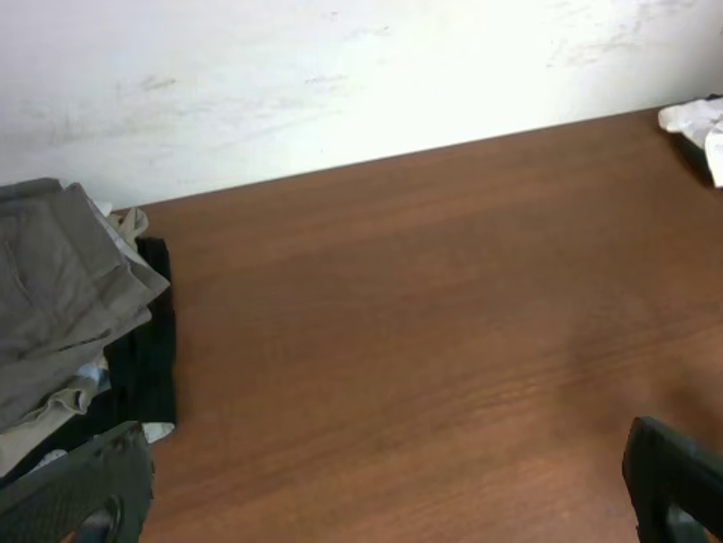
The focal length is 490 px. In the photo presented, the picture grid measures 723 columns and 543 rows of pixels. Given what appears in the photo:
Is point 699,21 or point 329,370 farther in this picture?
point 699,21

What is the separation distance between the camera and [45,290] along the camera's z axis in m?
0.511

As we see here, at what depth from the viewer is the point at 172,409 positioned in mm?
495

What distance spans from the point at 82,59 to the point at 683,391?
0.745m

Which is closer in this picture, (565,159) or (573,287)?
(573,287)

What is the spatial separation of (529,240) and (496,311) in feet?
0.439

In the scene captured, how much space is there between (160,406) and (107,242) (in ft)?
0.610

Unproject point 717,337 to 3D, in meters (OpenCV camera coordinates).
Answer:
(0.431, 0.079, 0.560)

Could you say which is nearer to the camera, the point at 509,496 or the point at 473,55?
the point at 509,496

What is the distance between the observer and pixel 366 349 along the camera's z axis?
1.824ft

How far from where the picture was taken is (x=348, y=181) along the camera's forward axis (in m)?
0.727

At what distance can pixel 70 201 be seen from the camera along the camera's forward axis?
581 mm

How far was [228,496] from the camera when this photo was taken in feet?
1.510

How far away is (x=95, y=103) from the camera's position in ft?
1.878

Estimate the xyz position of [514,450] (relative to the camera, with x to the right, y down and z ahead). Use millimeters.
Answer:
(154, 180, 482)

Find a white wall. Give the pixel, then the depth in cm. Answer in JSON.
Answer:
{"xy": [359, 76], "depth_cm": 64.2}

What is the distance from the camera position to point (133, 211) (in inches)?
23.90

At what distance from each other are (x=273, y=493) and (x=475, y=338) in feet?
0.889
